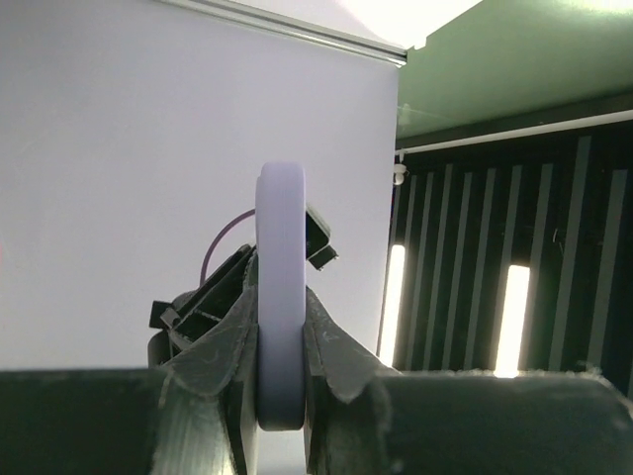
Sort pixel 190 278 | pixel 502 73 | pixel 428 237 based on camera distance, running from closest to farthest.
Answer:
pixel 190 278 < pixel 502 73 < pixel 428 237

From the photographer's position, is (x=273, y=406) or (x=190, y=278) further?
(x=190, y=278)

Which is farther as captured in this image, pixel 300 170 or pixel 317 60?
pixel 317 60

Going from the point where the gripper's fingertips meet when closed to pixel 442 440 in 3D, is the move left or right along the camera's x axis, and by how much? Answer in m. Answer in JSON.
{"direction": "right", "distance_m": 0.021}

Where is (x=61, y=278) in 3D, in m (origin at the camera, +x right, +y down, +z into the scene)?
(-0.475, 0.076, 0.757)

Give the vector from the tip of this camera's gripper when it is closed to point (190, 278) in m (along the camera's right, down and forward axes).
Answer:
(-0.248, 0.064, 0.708)

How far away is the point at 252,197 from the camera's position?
0.901 m

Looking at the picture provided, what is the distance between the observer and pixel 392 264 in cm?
296.6

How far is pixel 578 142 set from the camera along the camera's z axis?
186.3 centimetres

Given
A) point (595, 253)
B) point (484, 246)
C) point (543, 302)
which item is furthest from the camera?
point (484, 246)

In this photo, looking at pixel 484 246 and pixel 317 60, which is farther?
pixel 484 246

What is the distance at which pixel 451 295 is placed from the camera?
97.25 inches

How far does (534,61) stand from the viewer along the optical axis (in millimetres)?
1562

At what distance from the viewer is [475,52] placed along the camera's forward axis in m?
1.571

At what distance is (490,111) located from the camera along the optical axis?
2.021m

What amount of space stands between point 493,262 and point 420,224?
0.602 m

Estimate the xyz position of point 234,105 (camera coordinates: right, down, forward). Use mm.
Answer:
(-170, -273, 873)

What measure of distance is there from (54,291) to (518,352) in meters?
1.935

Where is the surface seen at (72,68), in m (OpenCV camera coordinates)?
(-0.444, -0.307, 0.742)

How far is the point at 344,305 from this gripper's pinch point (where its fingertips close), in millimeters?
871

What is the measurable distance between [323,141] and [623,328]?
1.515 metres

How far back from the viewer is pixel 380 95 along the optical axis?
1020 mm

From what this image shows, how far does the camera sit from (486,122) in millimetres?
2157

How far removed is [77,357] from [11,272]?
19.8cm

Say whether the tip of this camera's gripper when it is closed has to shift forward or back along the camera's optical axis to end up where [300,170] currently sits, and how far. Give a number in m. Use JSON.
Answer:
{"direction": "back", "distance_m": 0.028}

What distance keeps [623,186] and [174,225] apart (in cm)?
173.4
